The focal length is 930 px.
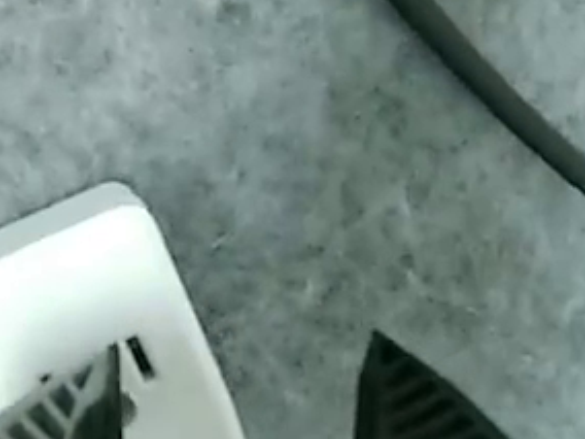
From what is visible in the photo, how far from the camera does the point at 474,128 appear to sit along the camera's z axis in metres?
0.153

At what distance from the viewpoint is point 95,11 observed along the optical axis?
0.414 feet

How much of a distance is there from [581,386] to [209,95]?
0.288 ft

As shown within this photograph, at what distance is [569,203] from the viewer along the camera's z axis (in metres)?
0.163

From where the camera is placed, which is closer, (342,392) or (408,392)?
(408,392)

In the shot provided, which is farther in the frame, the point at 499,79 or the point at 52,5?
the point at 499,79

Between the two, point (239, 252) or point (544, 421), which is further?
point (544, 421)

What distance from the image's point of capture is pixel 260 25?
0.136m

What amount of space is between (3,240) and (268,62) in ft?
0.152

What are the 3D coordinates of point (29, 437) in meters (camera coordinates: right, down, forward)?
(-0.029, 0.024, 0.100)

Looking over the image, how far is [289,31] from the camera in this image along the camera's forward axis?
0.138 metres

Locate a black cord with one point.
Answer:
(439, 46)

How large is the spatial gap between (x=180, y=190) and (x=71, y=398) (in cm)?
3.9

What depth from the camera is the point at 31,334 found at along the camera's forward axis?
0.120m

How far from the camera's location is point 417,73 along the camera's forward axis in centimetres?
14.7

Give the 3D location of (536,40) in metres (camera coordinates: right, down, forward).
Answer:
(0.039, -0.029, 0.154)

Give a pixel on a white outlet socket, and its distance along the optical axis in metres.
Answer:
[99,334], 0.123 metres

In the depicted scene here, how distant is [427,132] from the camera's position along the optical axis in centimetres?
15.0

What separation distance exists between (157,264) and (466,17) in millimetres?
64
